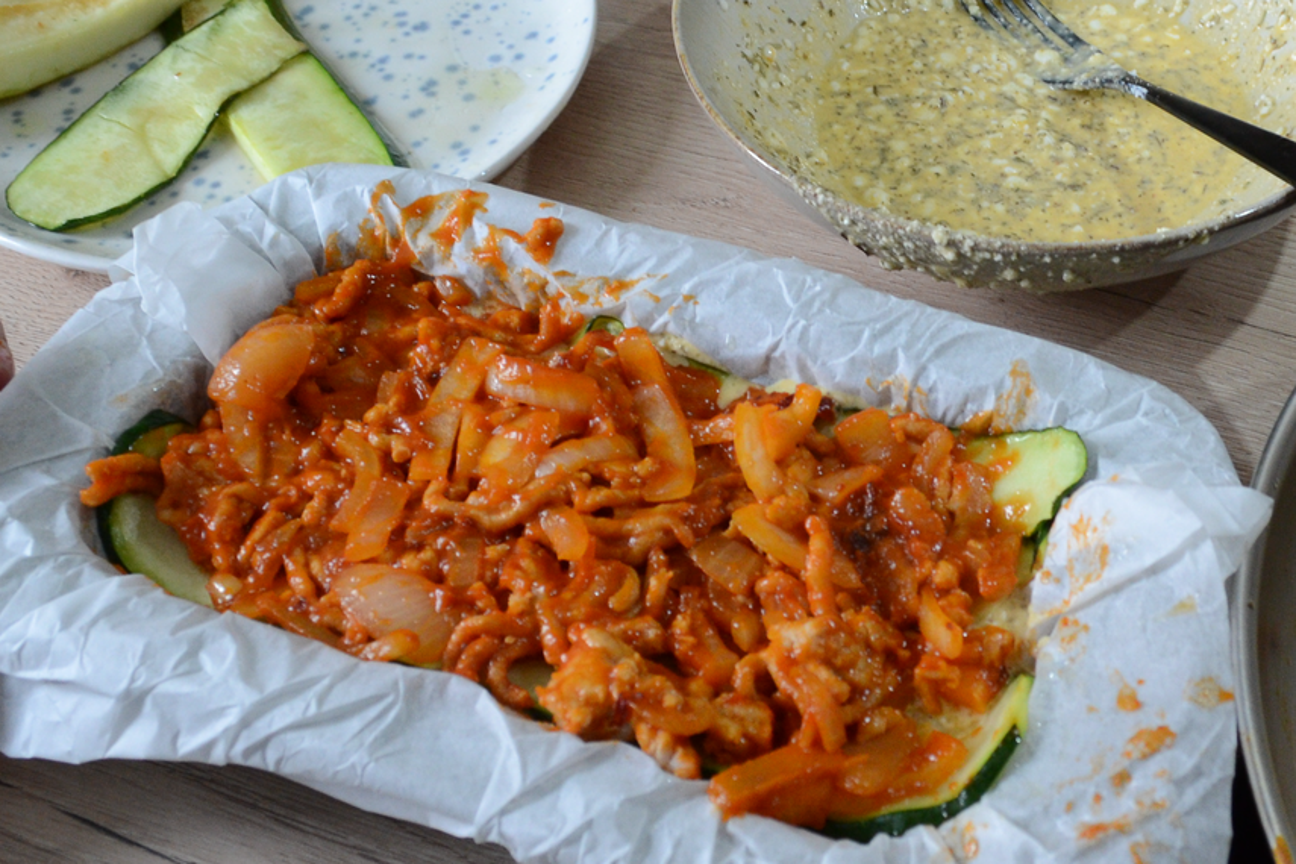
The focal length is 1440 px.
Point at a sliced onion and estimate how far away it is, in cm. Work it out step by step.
Location: (658, 419)
Edge pixels: (632, 328), (679, 497)
Apparent size = sqrt((679 - 632)^2 + (497 - 328)^2) = 175 px
Real size: about 4.7 cm
Depth = focal length * real size / apparent size = 1440 * 4.7 / 175 = 38.7 cm
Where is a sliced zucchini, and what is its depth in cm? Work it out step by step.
Location: (964, 781)
Edge pixels: (860, 842), (1034, 681)
Apparent size = sqrt((1034 - 860)^2 + (842 - 681)^2) = 237 px
Real size: about 5.2 cm
Depth = focal length * real size / apparent size = 1440 * 5.2 / 237 = 31.6 cm
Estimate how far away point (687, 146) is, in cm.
50.0
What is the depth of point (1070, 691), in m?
0.324
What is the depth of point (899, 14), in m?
0.492
